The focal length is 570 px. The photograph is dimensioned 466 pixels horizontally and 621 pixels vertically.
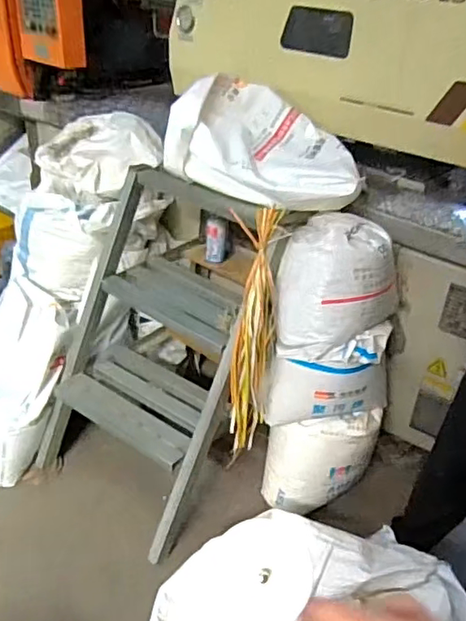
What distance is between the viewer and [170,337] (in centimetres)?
204.8

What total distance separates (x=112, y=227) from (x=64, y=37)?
84.0 cm

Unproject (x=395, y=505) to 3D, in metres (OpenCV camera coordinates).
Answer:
(0.549, 0.660, 1.883)

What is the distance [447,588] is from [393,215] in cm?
92.2

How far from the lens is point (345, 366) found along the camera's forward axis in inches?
55.92

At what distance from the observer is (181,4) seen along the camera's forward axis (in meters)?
1.777

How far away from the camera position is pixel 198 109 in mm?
1464

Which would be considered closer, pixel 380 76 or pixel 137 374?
pixel 380 76

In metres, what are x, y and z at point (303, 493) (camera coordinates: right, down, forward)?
(0.205, 0.531, 1.625)

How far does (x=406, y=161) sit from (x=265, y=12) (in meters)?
0.588

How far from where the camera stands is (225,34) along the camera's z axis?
1.719m

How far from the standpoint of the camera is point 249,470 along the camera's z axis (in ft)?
5.805

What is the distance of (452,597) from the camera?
122.2 cm

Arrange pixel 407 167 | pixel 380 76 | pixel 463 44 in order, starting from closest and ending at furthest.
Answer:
1. pixel 463 44
2. pixel 380 76
3. pixel 407 167

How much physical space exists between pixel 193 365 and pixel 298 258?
0.862m

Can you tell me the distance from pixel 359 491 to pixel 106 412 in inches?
35.82

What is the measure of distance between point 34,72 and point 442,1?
153.2 centimetres

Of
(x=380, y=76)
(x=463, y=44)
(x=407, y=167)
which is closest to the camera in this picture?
(x=463, y=44)

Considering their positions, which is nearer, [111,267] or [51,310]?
[111,267]

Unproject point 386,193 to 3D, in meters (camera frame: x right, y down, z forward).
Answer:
(0.463, -0.353, 1.706)

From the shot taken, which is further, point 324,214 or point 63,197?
point 63,197

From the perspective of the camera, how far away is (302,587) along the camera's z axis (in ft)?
4.429

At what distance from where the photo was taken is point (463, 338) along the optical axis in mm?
1535
